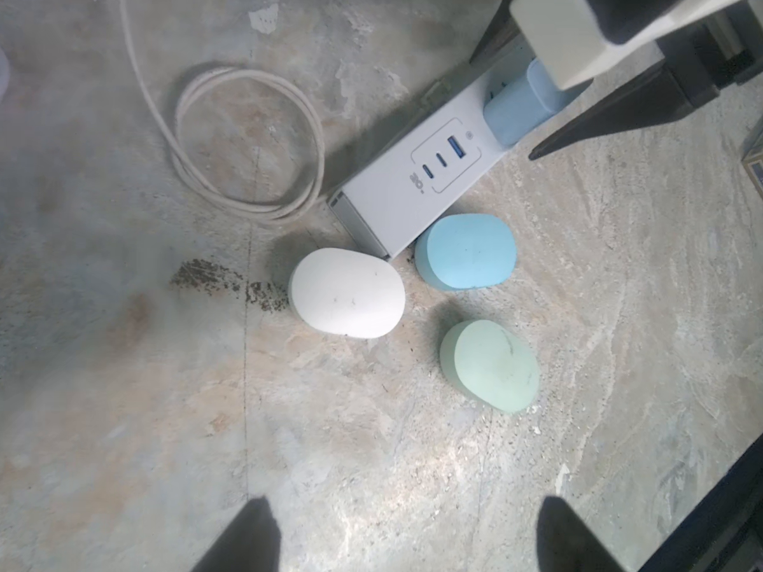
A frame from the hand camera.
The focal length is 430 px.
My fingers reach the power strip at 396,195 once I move 0.004 m to the left, 0.020 m up and 0.153 m forward.
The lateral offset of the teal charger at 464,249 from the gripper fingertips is 0.034 m to the right.
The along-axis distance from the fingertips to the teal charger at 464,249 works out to 0.157 m.
